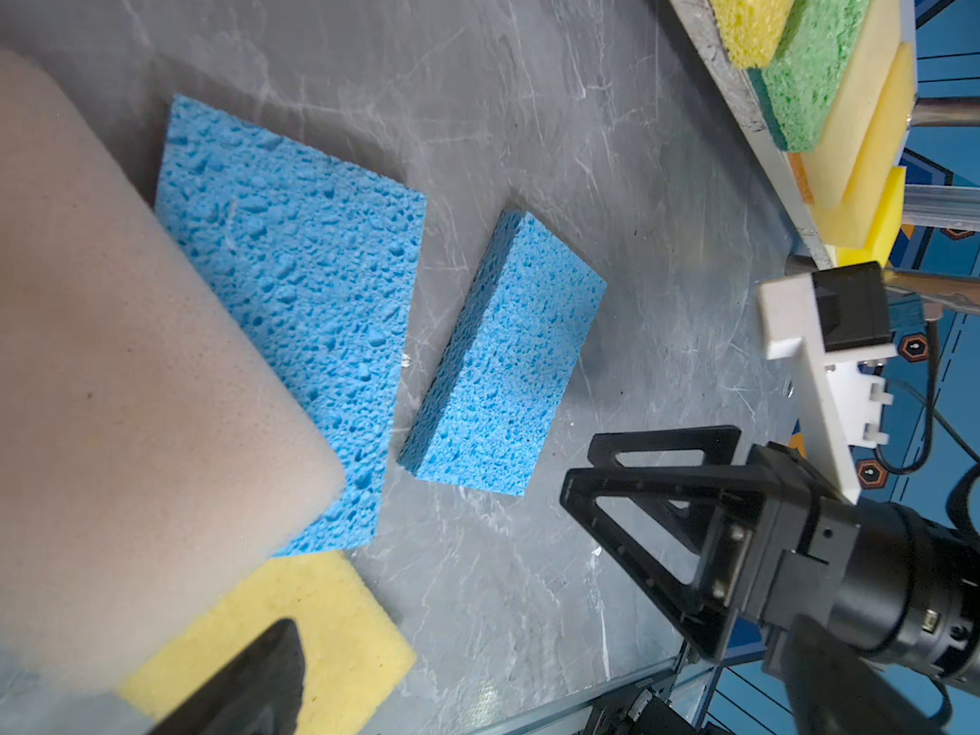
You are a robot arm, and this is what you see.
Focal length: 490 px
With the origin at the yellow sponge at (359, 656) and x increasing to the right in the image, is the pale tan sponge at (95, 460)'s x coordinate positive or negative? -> negative
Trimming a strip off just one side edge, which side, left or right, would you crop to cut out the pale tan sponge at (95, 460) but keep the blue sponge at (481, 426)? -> left
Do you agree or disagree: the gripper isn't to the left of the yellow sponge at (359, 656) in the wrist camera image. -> agree
